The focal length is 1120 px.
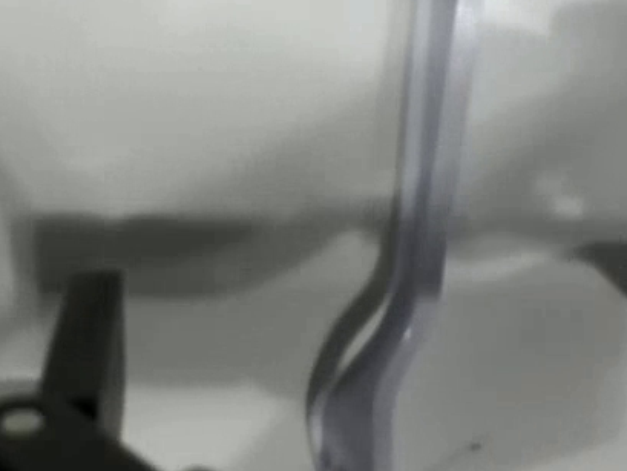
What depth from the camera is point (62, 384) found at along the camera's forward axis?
0.410 ft

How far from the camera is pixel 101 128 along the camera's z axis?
0.17m

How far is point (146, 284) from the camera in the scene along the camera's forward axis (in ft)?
0.61

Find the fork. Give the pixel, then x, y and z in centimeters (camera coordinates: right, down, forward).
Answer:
[433, 92], at (1.8, -2.2, 17.6)

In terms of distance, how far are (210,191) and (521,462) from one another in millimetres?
76

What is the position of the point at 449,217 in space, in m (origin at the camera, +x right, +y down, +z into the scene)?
(0.022, -0.003, 0.185)

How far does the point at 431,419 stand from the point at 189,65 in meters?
0.08

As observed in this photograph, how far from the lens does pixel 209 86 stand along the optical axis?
173mm

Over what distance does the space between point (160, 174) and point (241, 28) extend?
0.089ft

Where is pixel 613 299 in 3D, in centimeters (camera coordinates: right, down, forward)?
(5.0, 1.1, 19.4)

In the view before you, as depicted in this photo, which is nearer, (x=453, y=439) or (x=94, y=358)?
(x=94, y=358)

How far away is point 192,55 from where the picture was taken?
0.560 feet

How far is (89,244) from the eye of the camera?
182 millimetres

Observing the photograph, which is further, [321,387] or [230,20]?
[321,387]

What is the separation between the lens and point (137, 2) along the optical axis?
16.7 centimetres

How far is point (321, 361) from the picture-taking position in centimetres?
19.5

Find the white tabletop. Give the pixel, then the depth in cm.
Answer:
(141,45), 16.9 cm

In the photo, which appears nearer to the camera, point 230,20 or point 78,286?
point 78,286

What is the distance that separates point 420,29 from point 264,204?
1.46 inches
